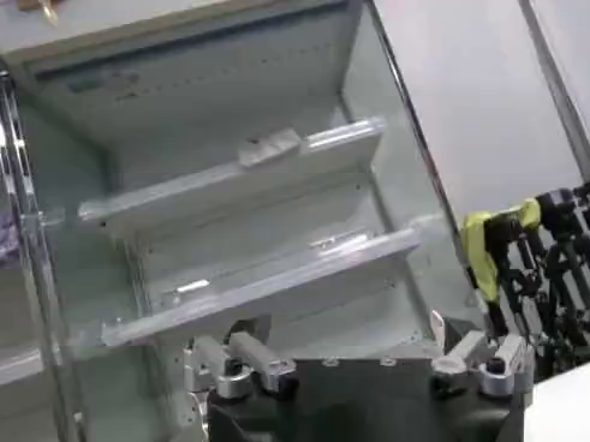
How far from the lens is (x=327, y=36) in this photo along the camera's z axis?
4.055 ft

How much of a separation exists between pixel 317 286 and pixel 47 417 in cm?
94.6

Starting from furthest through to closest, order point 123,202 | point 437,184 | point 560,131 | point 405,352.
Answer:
point 560,131, point 405,352, point 123,202, point 437,184

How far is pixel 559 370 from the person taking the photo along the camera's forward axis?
105.0 centimetres

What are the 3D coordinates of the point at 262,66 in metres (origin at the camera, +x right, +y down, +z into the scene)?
(-0.102, -0.496, 1.292)

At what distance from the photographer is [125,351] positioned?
1175 mm

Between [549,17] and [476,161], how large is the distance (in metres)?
0.865

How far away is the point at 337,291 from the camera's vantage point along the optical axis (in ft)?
4.573

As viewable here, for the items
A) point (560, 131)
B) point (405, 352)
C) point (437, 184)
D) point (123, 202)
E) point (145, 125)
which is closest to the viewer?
point (437, 184)

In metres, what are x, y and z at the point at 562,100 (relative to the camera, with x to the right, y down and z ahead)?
(1.254, -0.566, 1.752)

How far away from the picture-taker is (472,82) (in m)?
1.775

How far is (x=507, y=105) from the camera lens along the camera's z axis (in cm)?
176.2

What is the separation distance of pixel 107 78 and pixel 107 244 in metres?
0.488

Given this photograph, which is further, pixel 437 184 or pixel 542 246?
pixel 542 246

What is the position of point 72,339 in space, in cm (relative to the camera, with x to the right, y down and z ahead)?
(-49.5, 26.5, 92.2)

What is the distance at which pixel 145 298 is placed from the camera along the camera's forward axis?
1.391m

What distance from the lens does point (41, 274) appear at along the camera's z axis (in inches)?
36.23

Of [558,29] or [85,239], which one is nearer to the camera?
[85,239]

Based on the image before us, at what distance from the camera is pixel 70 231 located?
106.1 cm

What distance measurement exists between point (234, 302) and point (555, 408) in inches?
29.00

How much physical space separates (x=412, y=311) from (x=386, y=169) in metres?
0.510

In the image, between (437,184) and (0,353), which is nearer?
(437,184)

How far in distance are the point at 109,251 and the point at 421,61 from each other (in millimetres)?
1506
